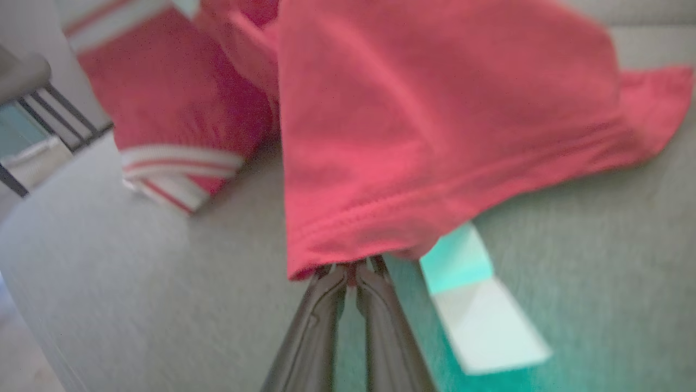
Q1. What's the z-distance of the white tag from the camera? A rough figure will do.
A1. 10 centimetres.

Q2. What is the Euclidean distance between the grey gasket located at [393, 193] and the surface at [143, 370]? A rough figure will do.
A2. No grey gasket visible.

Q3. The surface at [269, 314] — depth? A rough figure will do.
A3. 12 centimetres.

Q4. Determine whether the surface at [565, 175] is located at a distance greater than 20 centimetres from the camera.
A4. No.

